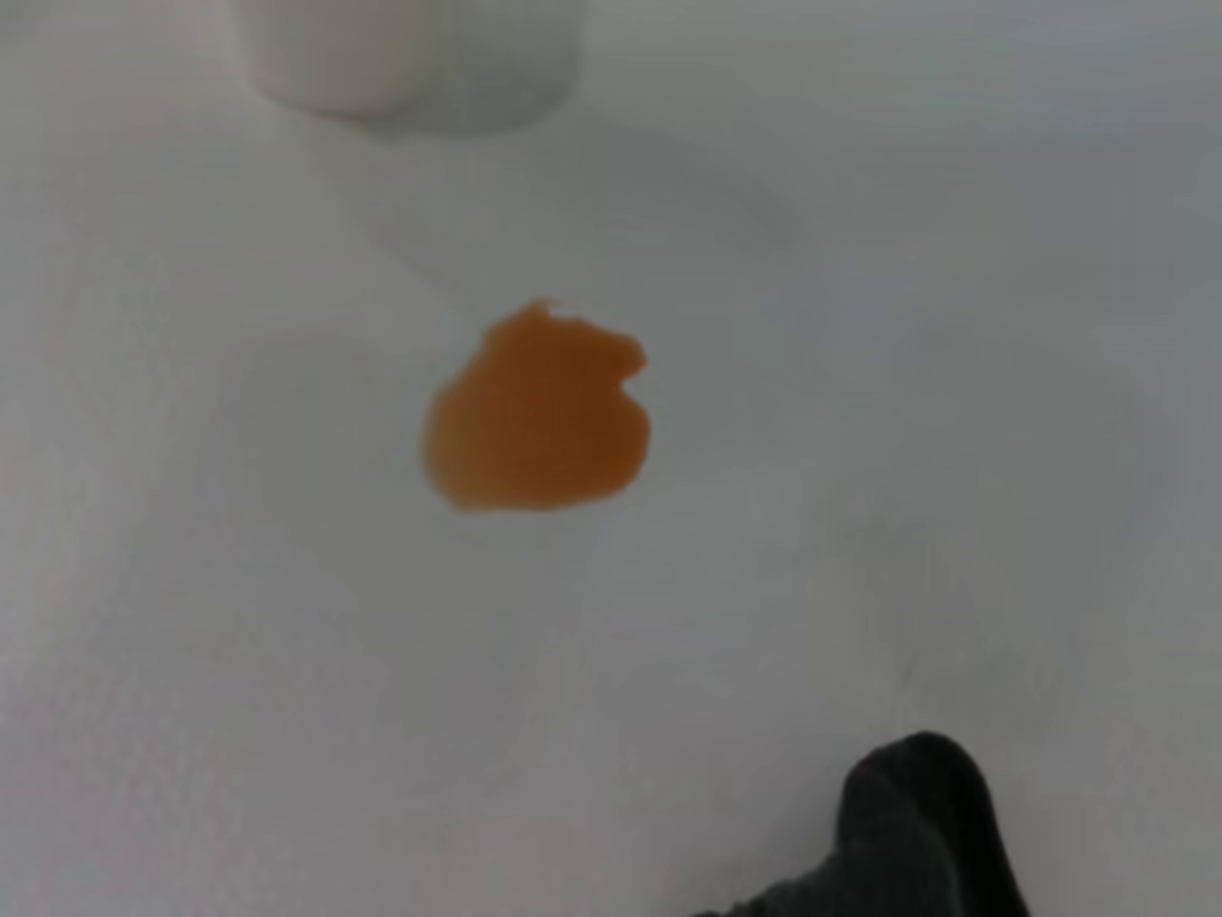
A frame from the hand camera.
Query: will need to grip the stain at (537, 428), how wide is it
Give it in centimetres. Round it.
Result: 4 cm
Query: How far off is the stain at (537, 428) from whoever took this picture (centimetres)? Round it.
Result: 24 cm
